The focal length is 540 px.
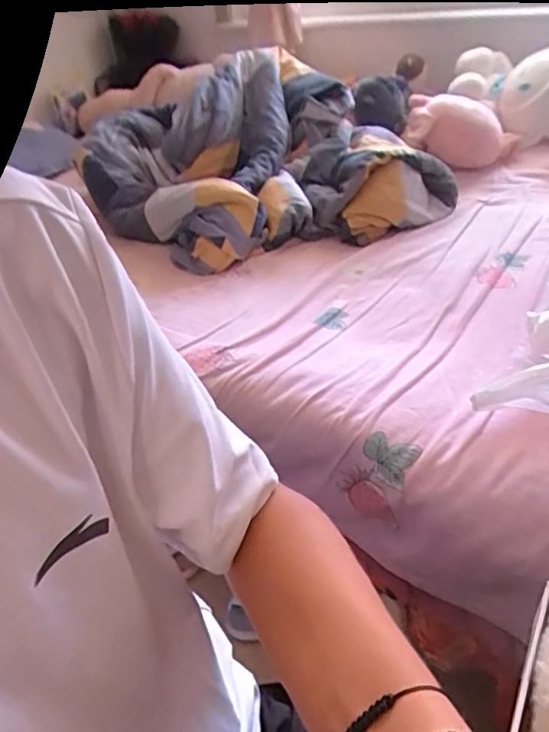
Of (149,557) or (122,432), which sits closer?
(122,432)

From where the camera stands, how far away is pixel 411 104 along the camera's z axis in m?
1.547

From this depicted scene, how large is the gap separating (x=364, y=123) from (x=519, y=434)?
1.098 metres

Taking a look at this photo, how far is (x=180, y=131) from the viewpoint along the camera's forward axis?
1387 mm

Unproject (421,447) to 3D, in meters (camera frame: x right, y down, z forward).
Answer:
(0.190, 0.105, 0.699)

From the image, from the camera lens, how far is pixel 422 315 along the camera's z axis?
95.2 centimetres

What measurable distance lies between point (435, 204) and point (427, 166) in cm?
9.3

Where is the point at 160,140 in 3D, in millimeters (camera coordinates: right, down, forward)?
(-295, -588, 1410)

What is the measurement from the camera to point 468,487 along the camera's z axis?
0.655 metres

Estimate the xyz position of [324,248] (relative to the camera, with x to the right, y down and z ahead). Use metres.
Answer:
(0.109, -0.255, 1.180)

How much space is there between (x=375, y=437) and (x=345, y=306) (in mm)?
362

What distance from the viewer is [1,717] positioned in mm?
212

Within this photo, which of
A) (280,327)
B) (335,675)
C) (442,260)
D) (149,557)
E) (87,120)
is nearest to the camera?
(335,675)

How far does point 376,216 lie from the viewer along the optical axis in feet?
3.827

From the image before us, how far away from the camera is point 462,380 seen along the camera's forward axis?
78.6 centimetres

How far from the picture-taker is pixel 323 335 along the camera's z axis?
928 millimetres

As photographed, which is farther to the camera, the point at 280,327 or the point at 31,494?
the point at 280,327

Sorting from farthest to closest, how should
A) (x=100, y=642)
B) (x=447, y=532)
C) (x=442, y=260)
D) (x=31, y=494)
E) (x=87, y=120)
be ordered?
(x=87, y=120)
(x=442, y=260)
(x=447, y=532)
(x=100, y=642)
(x=31, y=494)

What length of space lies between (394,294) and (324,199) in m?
0.336

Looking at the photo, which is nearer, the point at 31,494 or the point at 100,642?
the point at 31,494

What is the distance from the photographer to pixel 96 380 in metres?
0.250

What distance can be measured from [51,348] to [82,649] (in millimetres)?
142

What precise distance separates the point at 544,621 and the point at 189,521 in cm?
20.1
